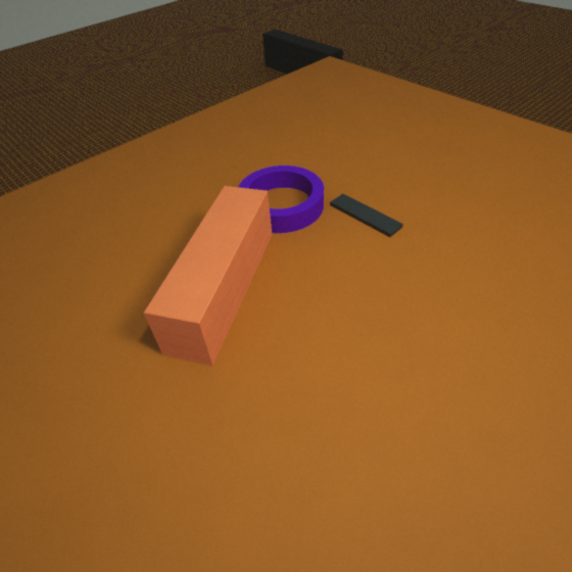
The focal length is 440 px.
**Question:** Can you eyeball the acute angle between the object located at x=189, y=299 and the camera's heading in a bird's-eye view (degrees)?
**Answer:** ~19°

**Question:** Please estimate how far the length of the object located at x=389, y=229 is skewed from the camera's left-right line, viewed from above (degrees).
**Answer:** ~46°

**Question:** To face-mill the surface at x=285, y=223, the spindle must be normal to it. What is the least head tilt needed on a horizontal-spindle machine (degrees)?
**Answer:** ~0°

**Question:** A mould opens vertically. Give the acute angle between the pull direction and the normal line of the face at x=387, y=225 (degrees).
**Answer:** ~1°

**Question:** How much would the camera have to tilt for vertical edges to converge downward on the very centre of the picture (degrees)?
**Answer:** ~43°

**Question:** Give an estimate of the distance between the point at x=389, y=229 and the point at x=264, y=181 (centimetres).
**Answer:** ~17 cm

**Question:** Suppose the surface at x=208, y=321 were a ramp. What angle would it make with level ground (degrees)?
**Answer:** ~90°

